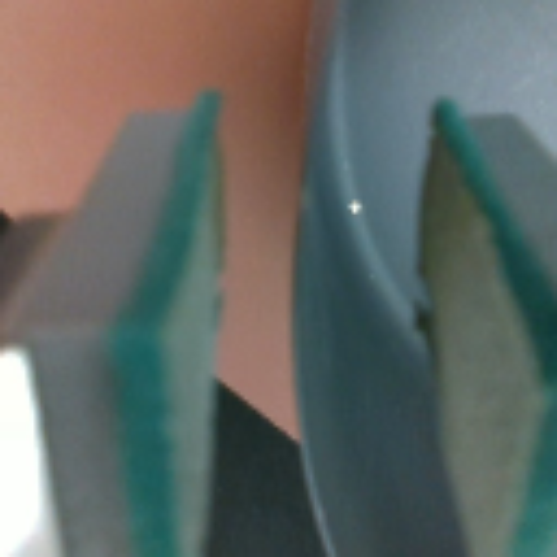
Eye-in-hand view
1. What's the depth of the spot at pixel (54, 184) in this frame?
About 6.1 in
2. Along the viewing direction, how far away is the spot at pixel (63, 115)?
About 5.8 in
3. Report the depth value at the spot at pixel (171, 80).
About 5.8 in
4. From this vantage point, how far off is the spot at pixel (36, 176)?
About 6.1 in
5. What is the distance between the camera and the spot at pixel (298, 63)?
About 5.8 in
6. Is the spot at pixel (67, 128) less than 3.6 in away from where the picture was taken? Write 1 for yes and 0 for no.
0
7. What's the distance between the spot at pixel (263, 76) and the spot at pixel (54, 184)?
About 2.6 in
